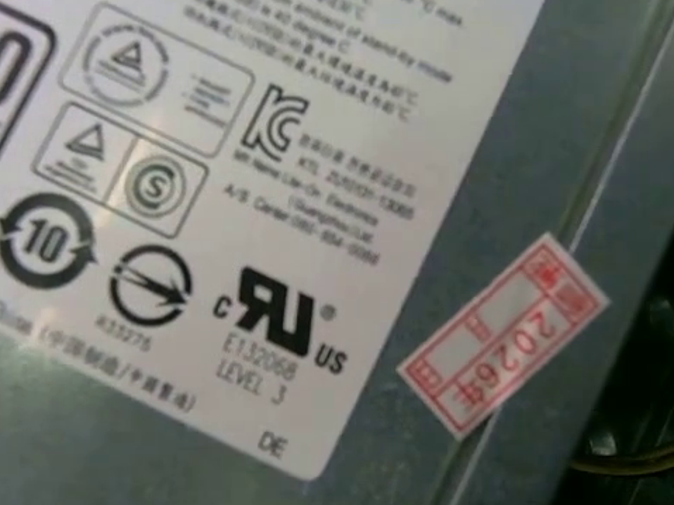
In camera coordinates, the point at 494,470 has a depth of 40 millimetres.
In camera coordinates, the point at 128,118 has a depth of 41 millimetres.
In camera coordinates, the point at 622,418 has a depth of 194 millimetres.
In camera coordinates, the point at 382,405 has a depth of 40 millimetres.
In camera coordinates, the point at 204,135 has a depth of 41 millimetres.
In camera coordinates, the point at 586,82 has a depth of 42 millimetres.
